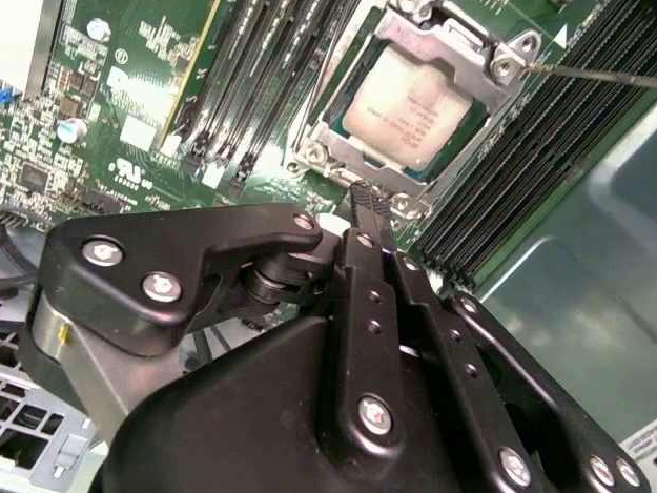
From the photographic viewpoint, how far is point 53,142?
184 mm

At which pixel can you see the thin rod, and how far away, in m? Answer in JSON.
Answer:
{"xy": [599, 77], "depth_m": 0.130}

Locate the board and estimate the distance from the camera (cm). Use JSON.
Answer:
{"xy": [110, 109], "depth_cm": 17.7}

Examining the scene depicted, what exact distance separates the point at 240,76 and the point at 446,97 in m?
0.084

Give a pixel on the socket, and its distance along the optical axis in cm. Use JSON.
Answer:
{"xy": [505, 65], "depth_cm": 16.4}

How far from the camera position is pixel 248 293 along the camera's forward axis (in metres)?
0.110

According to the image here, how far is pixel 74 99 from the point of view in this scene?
6.78 inches

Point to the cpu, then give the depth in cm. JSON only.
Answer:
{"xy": [414, 107], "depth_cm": 16.9}

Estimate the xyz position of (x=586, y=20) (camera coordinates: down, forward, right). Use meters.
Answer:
(-0.088, 0.160, 0.100)

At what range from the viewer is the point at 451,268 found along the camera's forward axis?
0.692 ft

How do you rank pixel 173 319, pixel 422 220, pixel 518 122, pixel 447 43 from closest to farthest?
1. pixel 173 319
2. pixel 447 43
3. pixel 518 122
4. pixel 422 220

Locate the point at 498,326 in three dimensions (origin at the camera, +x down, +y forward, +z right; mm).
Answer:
(23, 118, 48)

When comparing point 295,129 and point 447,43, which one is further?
point 295,129

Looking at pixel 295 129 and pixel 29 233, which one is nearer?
pixel 295 129

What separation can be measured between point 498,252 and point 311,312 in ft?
0.447

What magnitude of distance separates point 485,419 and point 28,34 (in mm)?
195

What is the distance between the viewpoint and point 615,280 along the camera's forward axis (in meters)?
0.159

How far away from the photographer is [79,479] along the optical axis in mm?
179

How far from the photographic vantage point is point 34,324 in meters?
0.075

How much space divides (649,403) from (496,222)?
0.096m

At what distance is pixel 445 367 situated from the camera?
8.3cm
